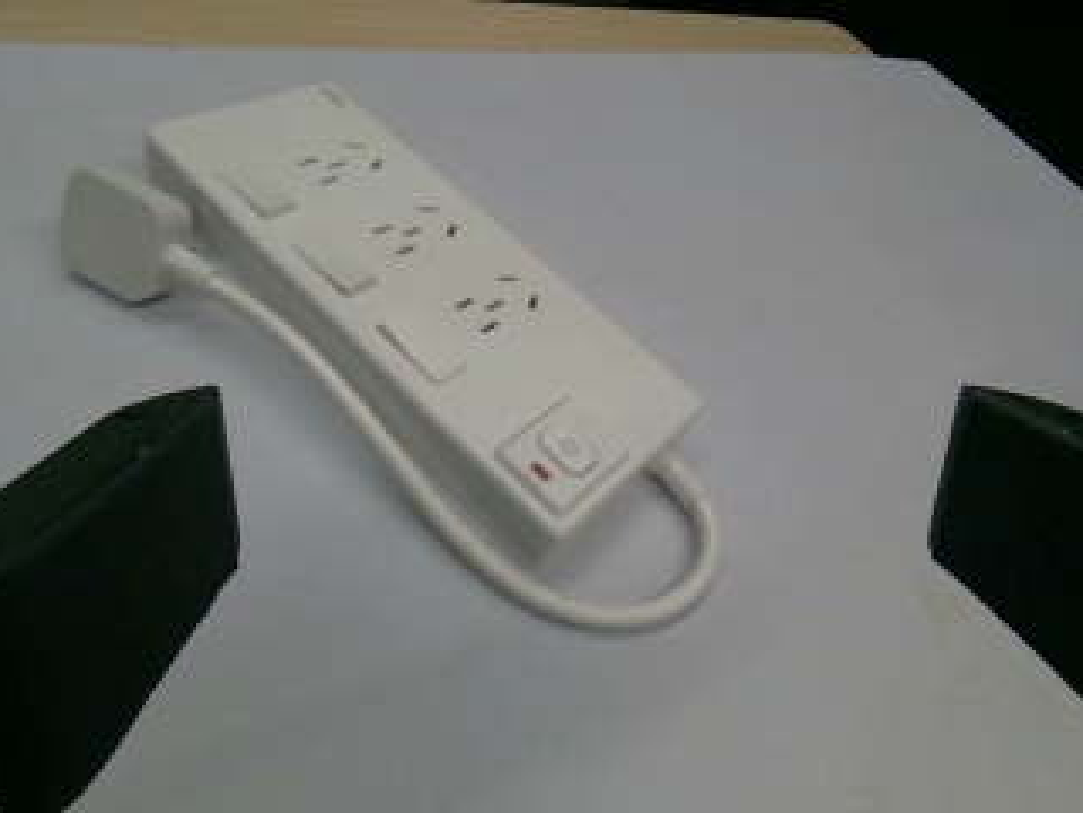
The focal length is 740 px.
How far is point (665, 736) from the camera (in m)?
0.210
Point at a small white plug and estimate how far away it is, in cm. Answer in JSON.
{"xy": [123, 221], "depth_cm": 23.3}
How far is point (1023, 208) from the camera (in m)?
0.506
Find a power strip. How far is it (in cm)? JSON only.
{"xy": [522, 398], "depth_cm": 24.0}
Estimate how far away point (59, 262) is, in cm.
25.1
